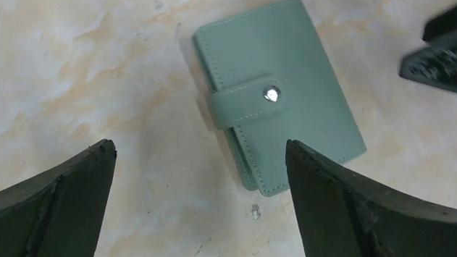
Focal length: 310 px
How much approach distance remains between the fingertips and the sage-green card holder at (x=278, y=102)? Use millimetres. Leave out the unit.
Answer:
36
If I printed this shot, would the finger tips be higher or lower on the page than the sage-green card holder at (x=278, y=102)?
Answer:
Lower
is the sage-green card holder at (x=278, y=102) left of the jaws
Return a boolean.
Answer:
False
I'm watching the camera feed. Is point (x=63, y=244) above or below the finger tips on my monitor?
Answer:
Below
